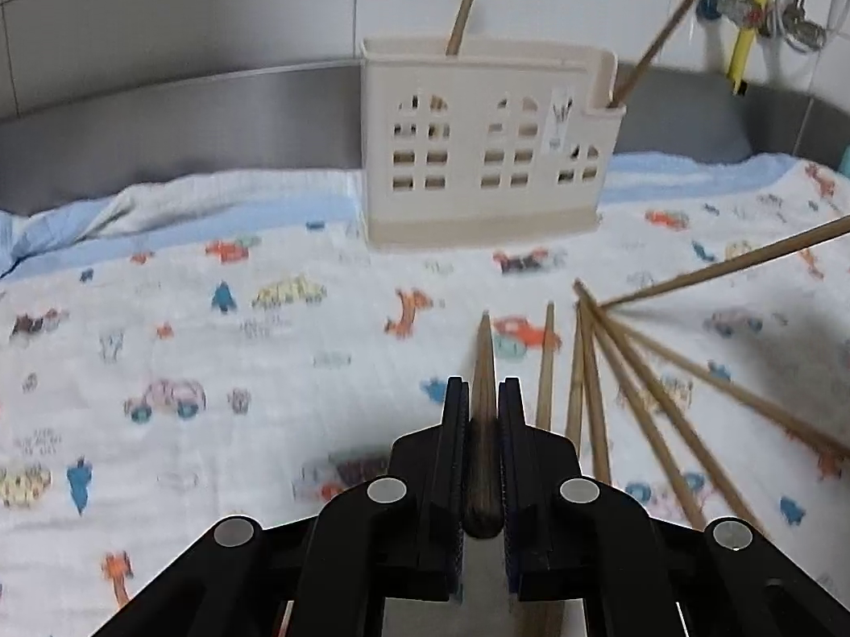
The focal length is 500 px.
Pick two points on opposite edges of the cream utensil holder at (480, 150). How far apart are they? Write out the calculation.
Real size ~ 15.7 cm
Opposite edges: (493, 39), (493, 243)
Apparent size = 243 - 39 = 204 px
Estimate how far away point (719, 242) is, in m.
0.419
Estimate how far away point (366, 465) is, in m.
0.219
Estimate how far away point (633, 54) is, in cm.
48.8
